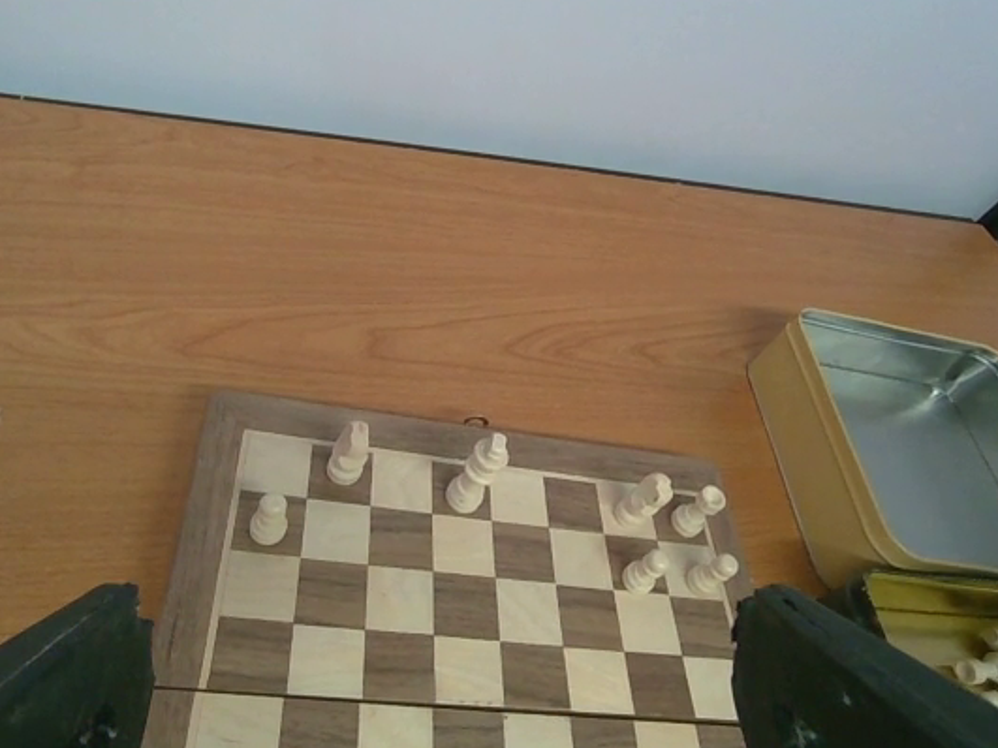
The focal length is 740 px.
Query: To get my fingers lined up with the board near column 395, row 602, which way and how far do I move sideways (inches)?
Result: 0.8 inches left
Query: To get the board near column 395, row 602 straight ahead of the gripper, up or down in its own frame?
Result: down
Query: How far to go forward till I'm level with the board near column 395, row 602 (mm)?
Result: 180 millimeters
